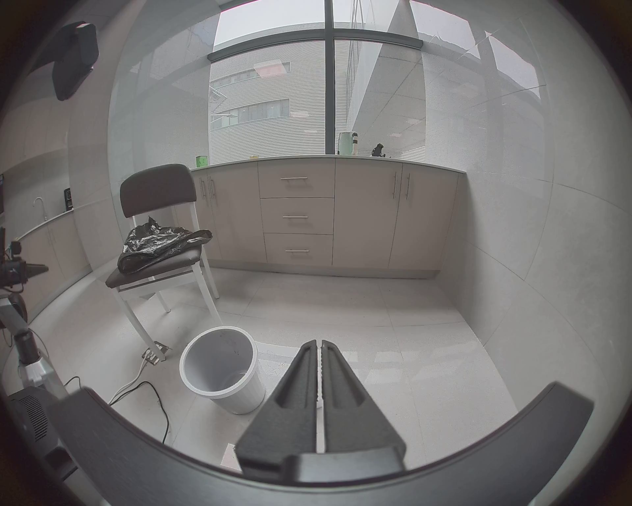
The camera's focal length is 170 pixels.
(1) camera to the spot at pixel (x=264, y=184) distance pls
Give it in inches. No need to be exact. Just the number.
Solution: 37
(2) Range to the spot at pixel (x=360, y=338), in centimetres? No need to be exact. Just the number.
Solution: 73
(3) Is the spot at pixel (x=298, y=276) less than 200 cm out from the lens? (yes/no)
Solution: Yes
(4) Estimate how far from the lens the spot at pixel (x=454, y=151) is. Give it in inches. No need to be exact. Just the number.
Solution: 32
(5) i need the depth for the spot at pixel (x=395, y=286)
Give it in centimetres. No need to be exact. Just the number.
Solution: 110
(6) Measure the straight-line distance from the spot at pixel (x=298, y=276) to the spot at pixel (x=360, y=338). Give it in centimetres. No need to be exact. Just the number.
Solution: 64
